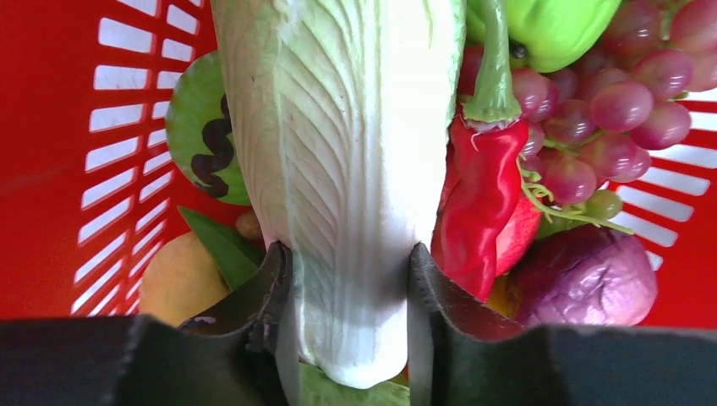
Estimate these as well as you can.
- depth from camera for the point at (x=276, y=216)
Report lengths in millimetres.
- 123 mm
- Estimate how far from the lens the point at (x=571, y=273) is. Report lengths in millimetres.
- 172 mm
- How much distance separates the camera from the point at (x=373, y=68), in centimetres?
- 9.5 cm
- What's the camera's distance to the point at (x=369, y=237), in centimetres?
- 11.9 cm
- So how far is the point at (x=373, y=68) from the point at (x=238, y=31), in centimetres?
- 3.9 cm
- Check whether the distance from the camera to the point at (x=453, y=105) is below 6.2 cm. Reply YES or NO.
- NO
